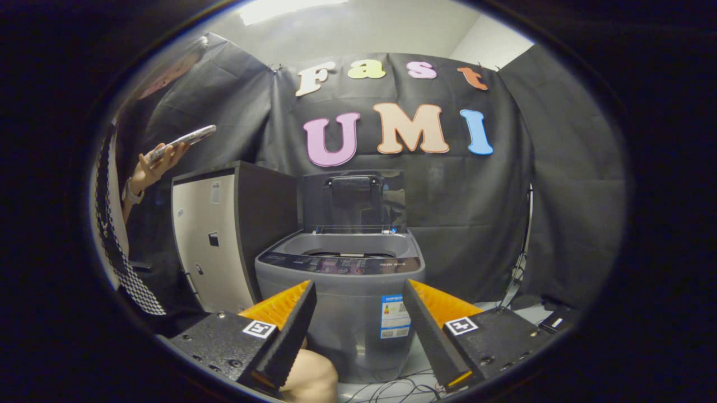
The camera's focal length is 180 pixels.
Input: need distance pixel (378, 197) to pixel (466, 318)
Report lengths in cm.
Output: 49.4
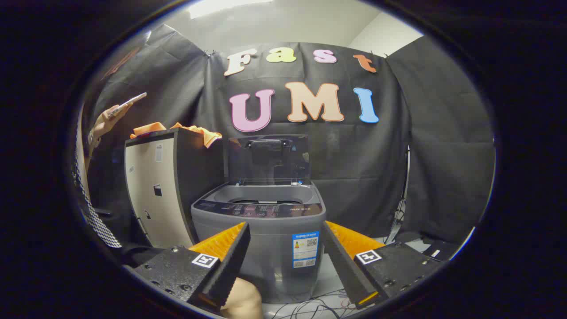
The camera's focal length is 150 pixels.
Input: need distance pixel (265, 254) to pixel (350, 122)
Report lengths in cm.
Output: 81.2
